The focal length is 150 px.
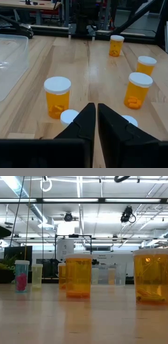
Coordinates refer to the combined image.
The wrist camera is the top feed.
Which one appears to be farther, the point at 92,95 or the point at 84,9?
the point at 84,9

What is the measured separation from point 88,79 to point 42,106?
15.7cm

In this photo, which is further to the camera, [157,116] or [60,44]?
[60,44]

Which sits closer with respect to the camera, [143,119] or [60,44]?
[143,119]

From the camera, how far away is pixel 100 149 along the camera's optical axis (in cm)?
23.9

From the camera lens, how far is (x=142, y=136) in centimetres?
6.1

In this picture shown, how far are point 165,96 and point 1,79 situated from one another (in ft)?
1.23

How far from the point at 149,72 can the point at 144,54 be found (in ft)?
0.92

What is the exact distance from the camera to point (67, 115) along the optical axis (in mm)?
210

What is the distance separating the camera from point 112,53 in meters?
0.57

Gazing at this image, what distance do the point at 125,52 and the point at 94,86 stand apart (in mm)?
306

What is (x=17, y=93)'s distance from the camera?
0.34 metres

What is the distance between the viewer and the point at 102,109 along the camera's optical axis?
0.304 ft

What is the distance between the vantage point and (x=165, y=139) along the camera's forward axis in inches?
10.37

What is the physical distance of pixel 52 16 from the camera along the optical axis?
9.401ft

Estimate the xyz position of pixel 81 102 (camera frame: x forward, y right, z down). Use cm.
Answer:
(33.3, -0.5, 4.1)

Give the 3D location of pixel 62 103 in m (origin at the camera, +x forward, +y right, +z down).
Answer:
(0.267, -0.038, 0.034)
